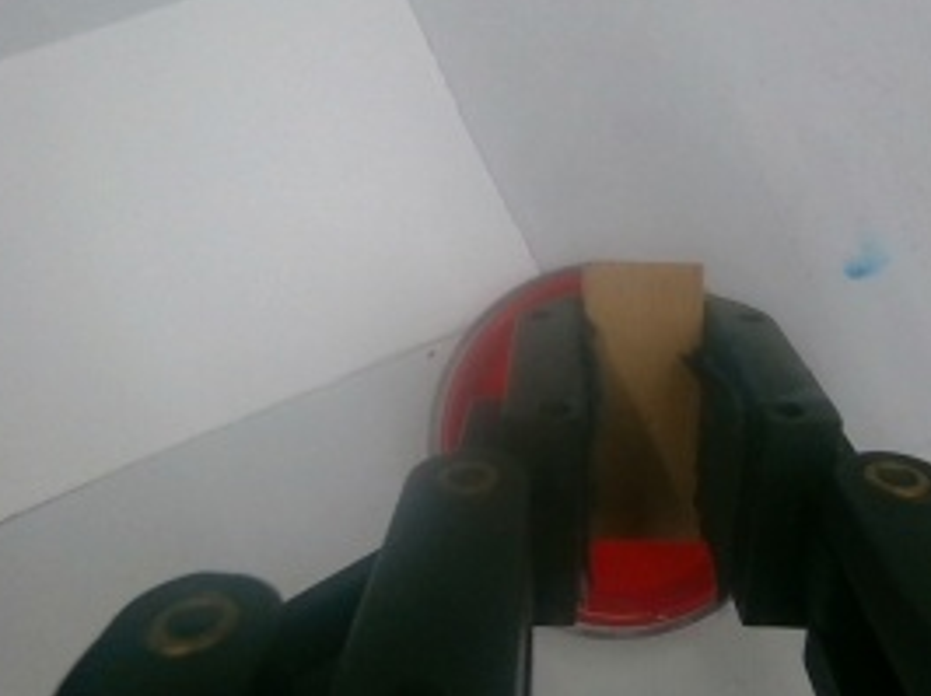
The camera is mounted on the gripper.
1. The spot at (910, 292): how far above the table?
It's 0.0 inches up.
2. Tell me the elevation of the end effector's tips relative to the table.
The drop is 2.5 inches.
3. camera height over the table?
The camera is at 6.8 inches.
